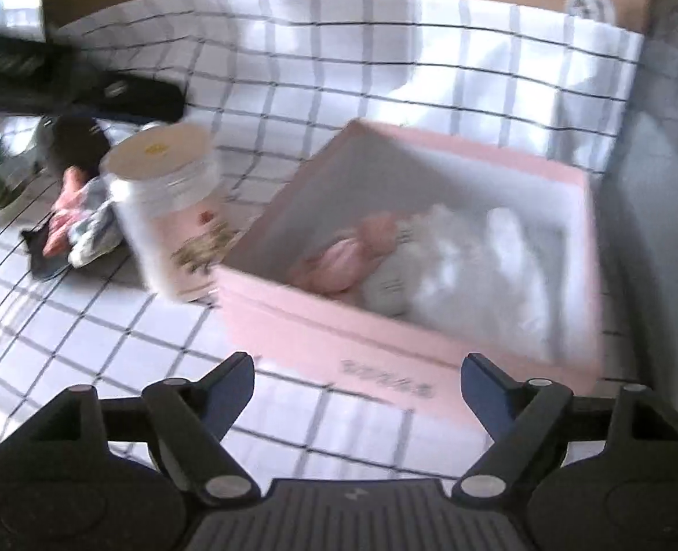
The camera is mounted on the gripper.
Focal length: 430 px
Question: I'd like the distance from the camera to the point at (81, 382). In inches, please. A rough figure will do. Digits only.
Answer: 9

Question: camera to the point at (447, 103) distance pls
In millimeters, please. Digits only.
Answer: 363

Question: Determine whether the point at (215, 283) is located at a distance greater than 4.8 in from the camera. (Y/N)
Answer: Y.

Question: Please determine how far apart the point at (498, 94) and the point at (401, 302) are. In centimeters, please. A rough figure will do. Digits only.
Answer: 22

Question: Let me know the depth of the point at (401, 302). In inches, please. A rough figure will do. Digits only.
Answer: 10

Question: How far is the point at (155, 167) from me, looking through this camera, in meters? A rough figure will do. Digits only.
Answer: 0.23

